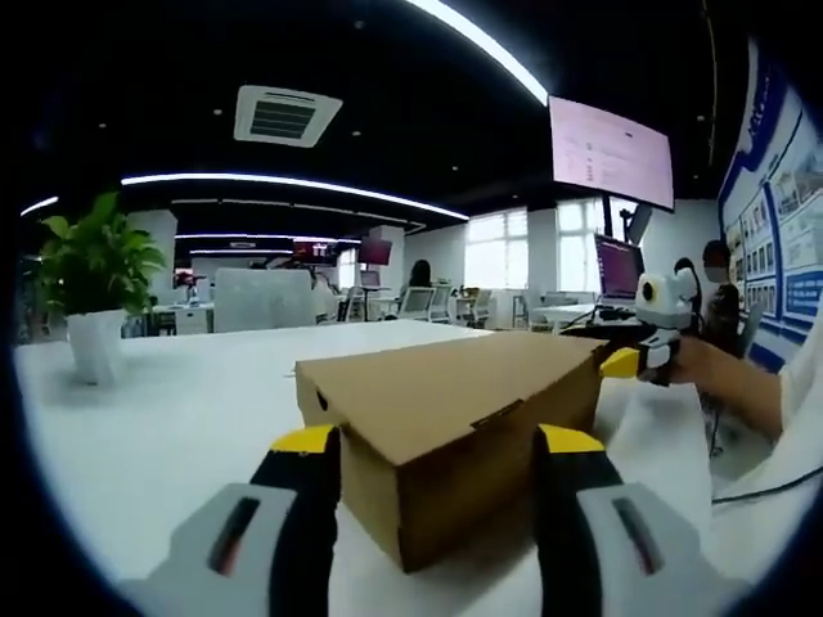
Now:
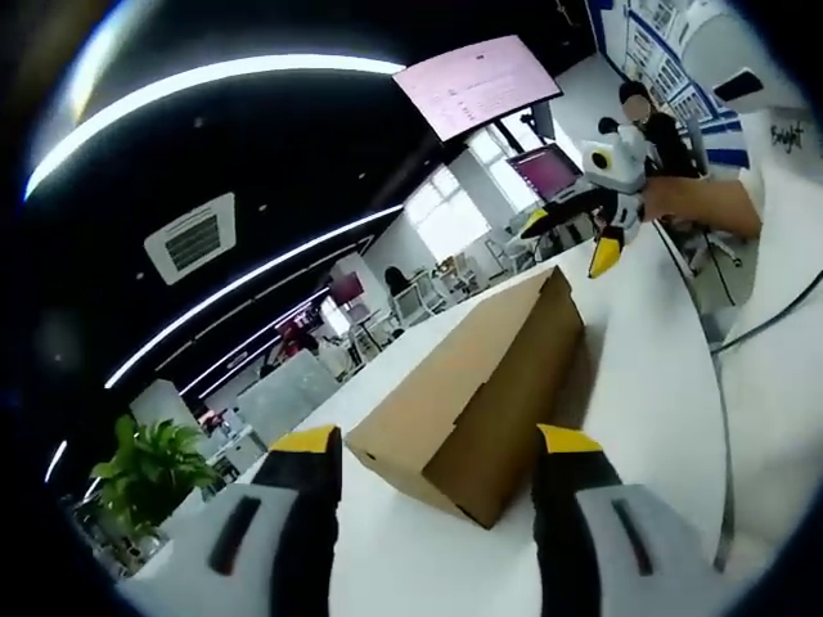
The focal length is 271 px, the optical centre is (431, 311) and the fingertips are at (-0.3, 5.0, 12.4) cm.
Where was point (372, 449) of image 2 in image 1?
[329, 391]
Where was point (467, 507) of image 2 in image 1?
[409, 534]
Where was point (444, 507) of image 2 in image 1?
[368, 521]
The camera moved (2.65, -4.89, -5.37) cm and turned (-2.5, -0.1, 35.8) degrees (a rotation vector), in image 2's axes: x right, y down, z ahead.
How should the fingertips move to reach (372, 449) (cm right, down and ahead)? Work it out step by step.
Match in image 1: (329, 391)
Lens distortion: too large to triangulate
Estimated depth ≈ 20.6 cm
Right of the camera ≈ -5.0 cm
Down from the camera ≈ 11.7 cm
From the fingertips = (right, down, depth) − fingertips = (-5.0, 11.7, 20.6) − (-0.3, 5.0, 12.4) = (-4.7, 6.7, 8.2) cm
Is that point where the fingertips would close? no
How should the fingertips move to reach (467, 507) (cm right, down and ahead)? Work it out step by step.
Match in image 1: (409, 534)
Lens distortion: too large to triangulate
Estimated depth ≈ 15.4 cm
Right of the camera ≈ 2.6 cm
Down from the camera ≈ 13.8 cm
From the fingertips = (right, down, depth) − fingertips = (2.6, 13.8, 15.4) − (-0.3, 5.0, 12.4) = (2.9, 8.8, 3.0) cm
Is that point where the fingertips would close? no
